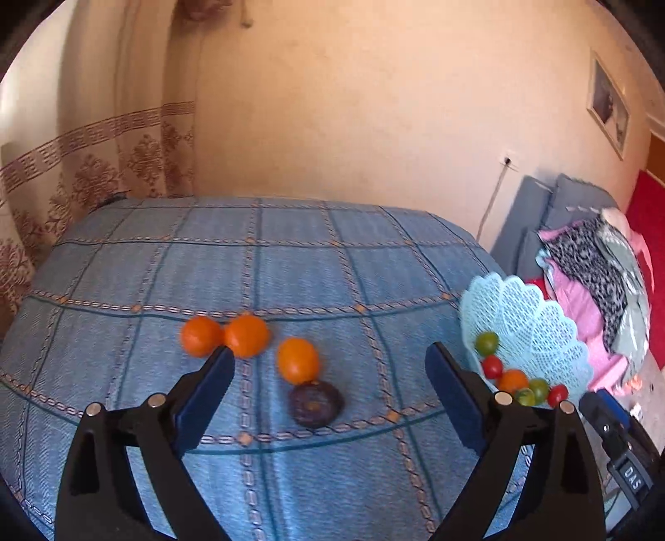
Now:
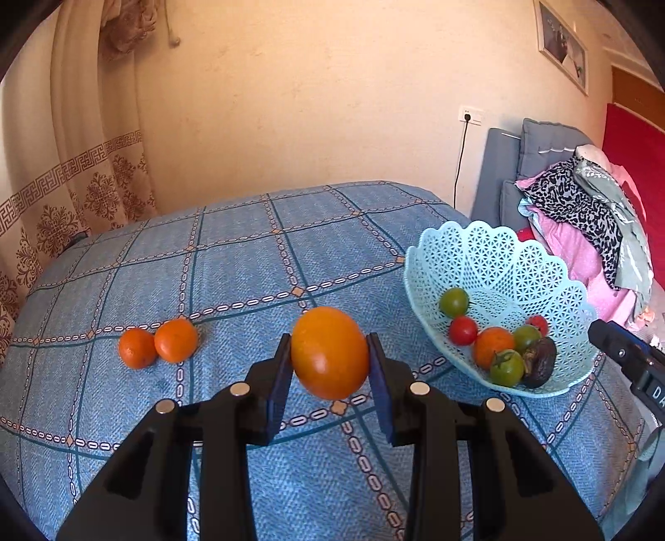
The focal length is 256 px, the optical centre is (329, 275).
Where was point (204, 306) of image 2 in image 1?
[269, 305]
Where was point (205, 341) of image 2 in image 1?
[273, 340]
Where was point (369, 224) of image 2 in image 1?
[419, 256]
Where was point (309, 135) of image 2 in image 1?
[357, 146]
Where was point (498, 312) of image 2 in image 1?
[516, 356]
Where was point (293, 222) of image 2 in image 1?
[351, 237]
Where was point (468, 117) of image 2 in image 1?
[508, 161]
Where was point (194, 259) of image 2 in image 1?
[256, 254]
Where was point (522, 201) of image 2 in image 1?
[541, 251]
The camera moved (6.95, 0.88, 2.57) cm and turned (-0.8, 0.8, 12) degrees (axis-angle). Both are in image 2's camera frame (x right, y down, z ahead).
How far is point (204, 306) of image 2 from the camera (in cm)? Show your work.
Same point in image 1: (269, 305)
Lens distortion: too large to triangulate
Depth ≈ 23.7 cm
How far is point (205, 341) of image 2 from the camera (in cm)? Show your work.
Same point in image 1: (273, 340)
Lens distortion: too large to triangulate
Depth ≈ 20.9 cm
